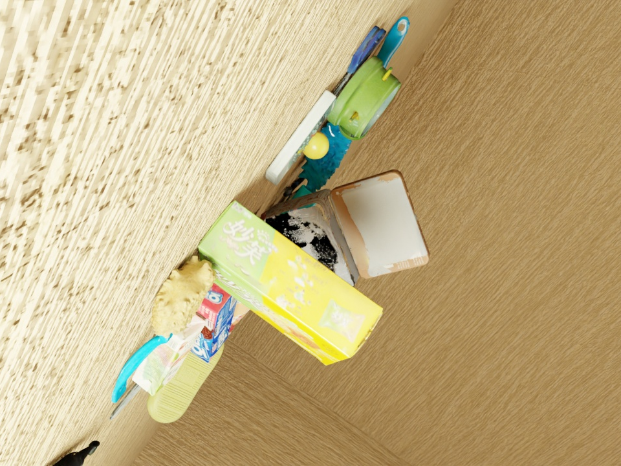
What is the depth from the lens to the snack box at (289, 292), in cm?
71.0
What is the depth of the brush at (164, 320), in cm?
66.7
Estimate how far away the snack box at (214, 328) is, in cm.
85.9
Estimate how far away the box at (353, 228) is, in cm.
103.4
